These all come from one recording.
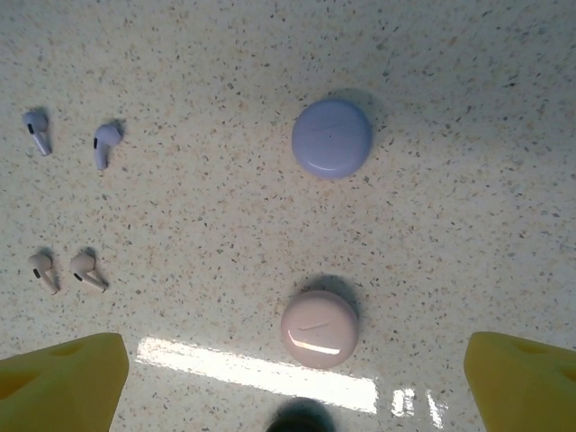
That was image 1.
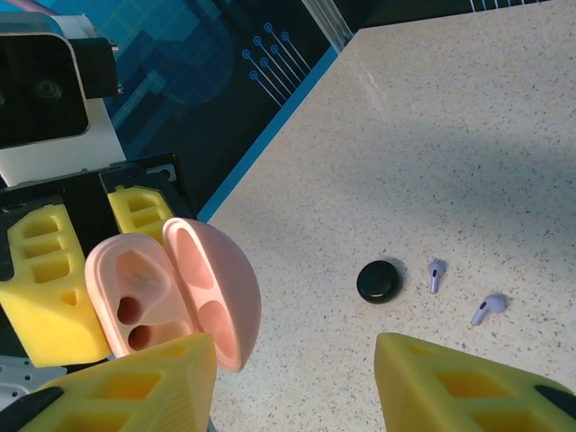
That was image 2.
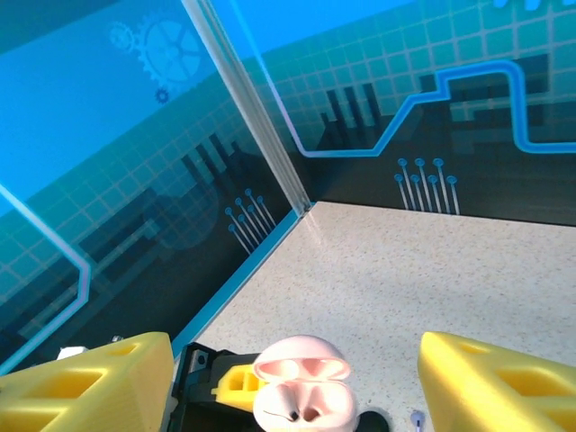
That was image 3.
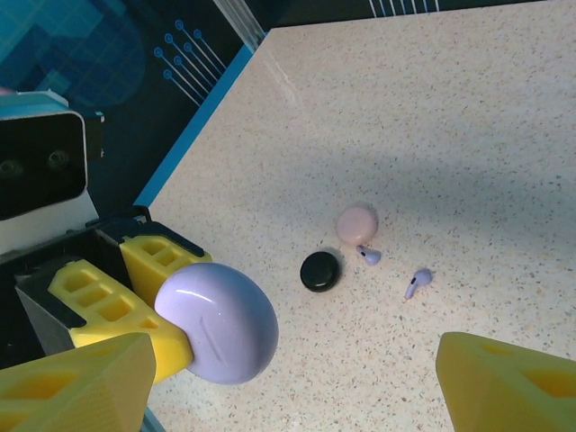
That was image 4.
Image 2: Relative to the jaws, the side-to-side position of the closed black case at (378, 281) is 93 mm right.
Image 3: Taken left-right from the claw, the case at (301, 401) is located 4 mm right.
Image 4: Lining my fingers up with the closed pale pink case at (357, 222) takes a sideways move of 77 mm right.
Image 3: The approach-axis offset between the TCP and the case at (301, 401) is 43 mm.
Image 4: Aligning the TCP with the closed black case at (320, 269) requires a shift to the right.
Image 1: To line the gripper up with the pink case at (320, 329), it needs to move 17 mm right.
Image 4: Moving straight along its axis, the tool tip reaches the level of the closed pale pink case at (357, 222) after 301 mm.
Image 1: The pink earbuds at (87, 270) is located 223 mm from the end effector's fingertips.
